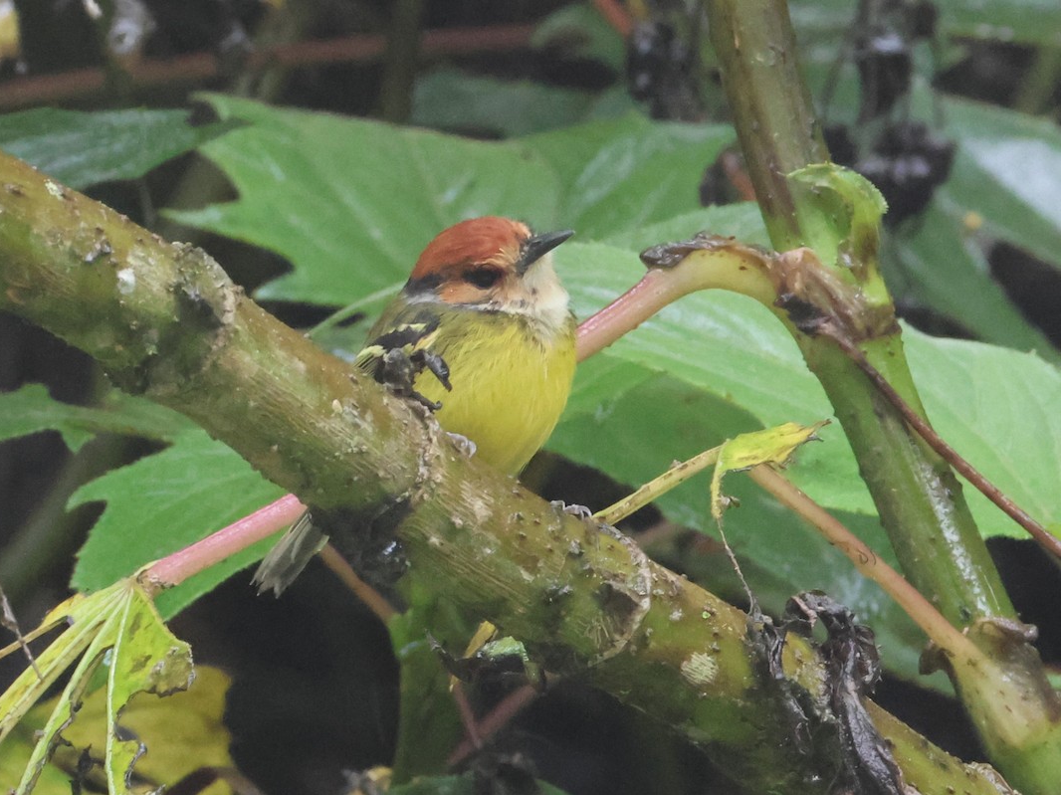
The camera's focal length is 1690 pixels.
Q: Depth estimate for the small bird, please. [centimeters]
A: 33.9
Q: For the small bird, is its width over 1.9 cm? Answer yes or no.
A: yes
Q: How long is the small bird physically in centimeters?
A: 9.4
